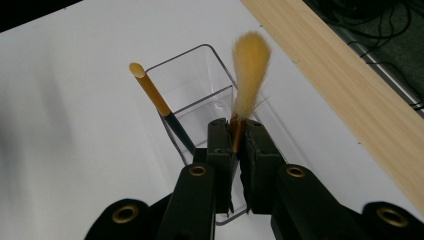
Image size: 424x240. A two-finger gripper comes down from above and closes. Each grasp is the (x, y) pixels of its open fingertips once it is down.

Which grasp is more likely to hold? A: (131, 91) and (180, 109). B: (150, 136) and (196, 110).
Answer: A

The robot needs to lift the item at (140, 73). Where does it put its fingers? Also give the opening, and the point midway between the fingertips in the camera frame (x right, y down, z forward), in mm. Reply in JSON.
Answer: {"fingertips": [[133, 120], [184, 86]], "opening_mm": 40, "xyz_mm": [-35, -12, 146]}

